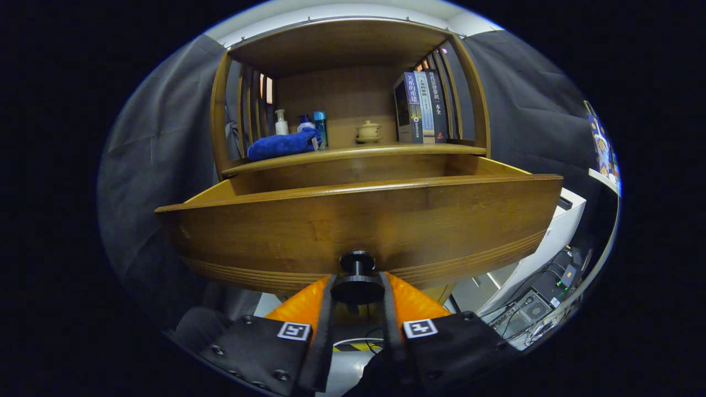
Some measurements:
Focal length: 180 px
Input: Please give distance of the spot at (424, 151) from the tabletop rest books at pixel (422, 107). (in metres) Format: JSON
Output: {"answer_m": 0.214}
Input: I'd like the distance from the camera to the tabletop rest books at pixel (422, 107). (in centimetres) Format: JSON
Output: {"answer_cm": 38.3}
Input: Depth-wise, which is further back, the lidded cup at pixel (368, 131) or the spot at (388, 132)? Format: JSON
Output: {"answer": "spot at (388, 132)"}
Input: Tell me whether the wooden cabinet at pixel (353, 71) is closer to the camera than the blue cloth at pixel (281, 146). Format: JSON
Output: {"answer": false}
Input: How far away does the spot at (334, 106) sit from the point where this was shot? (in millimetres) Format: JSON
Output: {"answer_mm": 549}
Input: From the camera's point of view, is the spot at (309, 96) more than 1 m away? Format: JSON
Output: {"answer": false}
